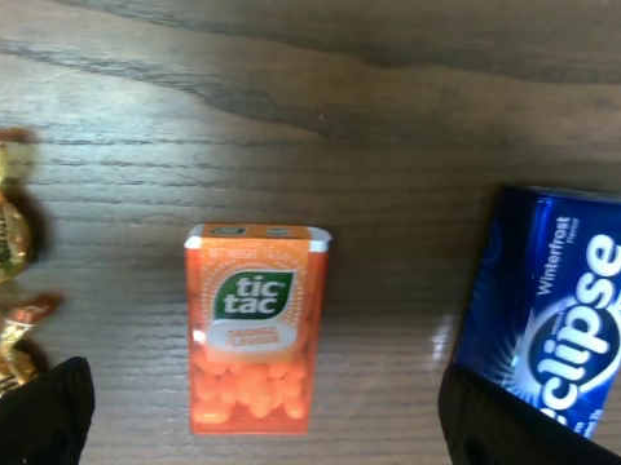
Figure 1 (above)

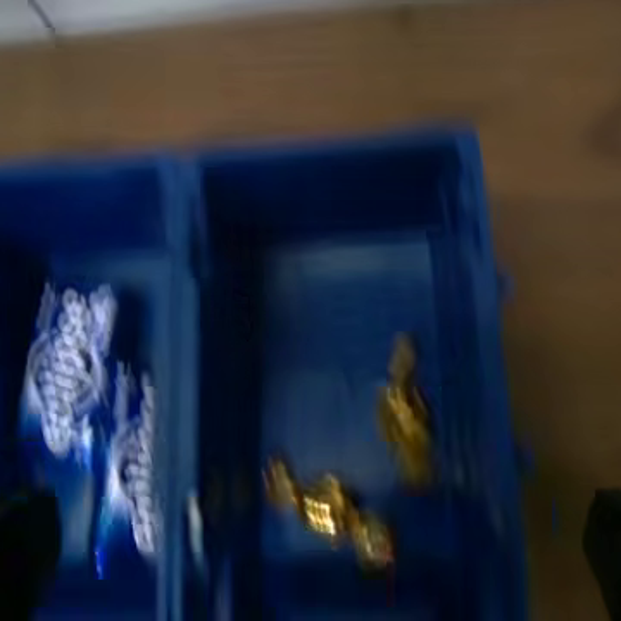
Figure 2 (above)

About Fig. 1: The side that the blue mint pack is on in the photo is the right.
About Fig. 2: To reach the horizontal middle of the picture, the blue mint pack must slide right.
